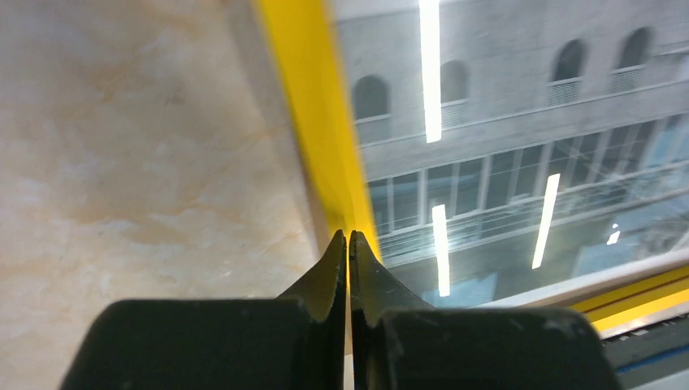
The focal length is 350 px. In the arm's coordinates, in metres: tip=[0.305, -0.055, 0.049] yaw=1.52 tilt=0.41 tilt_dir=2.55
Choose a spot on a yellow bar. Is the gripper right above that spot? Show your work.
Yellow bar: at (295, 20)
Going straight down, the gripper lands at: (339, 209)
Error right in the picture ~ -0.015 m
Error up in the picture ~ 0.082 m
Picture right, in the arm's axes = (cos(yaw), sin(yaw)) = (cos(1.52), sin(1.52)) = (0.051, 0.999)
Picture up, in the arm's axes = (-sin(yaw), cos(yaw)) = (-0.999, 0.051)
Move = error right * picture right + error up * picture up = -0.015 * (0.051, 0.999) + 0.082 * (-0.999, 0.051) = (-0.083, -0.011) m
Target = tip + move = (0.305, -0.055) + (-0.083, -0.011) = (0.222, -0.066) m
Distance to move = sqrt((-0.083)**2 + (-0.011)**2) = 0.084 m
Lined up (within 0.02 m)? 0.084 >= 0.02, so no
